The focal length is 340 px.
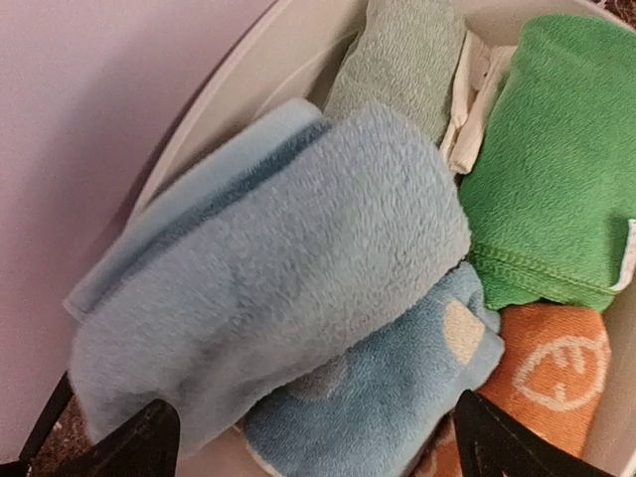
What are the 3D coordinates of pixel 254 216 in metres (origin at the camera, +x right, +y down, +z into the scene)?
(-0.017, -0.007, 0.107)

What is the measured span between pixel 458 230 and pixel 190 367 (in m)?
0.102

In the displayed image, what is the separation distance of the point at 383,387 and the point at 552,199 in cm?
11.4

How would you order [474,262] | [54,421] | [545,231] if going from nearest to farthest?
[545,231]
[474,262]
[54,421]

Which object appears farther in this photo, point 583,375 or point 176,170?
point 176,170

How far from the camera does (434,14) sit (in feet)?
0.551

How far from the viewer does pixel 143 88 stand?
0.558 ft

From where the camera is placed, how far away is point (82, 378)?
0.093 meters

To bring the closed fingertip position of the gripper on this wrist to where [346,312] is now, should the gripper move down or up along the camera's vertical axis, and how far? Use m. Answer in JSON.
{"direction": "up", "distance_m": 0.030}

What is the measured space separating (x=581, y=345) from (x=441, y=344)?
0.071 meters

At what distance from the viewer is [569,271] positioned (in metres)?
0.122

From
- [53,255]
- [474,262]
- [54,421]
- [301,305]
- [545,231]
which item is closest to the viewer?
[301,305]

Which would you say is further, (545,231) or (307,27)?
(307,27)

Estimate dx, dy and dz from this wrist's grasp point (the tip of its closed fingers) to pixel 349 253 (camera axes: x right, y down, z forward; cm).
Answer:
(1.0, -5.0, 1.3)

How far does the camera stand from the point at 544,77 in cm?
12.8

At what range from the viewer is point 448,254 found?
11.3cm

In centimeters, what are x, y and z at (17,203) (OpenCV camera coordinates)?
(-16.9, -2.1, 14.5)

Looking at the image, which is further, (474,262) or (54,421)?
(54,421)

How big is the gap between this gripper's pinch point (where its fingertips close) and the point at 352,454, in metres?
0.070

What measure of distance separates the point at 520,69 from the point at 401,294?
0.453ft

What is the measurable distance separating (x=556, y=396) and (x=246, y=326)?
135mm

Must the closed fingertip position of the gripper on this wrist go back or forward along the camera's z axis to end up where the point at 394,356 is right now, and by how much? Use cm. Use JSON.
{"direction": "forward", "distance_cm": 4.7}

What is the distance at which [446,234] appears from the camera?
0.359ft

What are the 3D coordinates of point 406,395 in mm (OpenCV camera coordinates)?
(43, 68, 136)

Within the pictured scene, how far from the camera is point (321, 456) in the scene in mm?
145

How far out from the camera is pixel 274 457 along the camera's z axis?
0.506 ft

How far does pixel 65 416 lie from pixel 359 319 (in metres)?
0.320
